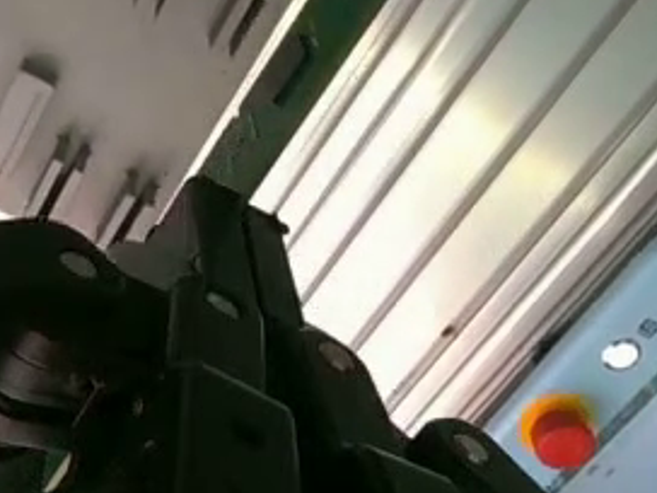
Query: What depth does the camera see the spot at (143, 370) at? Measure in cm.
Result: 11.6 centimeters
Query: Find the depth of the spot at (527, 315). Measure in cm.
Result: 51.6 centimeters
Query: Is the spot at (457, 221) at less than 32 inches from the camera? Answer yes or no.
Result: yes
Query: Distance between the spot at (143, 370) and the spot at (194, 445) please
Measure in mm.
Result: 31 millimeters
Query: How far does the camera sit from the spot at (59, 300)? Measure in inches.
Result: 4.2 inches
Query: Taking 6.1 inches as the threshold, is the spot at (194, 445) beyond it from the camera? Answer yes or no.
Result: no
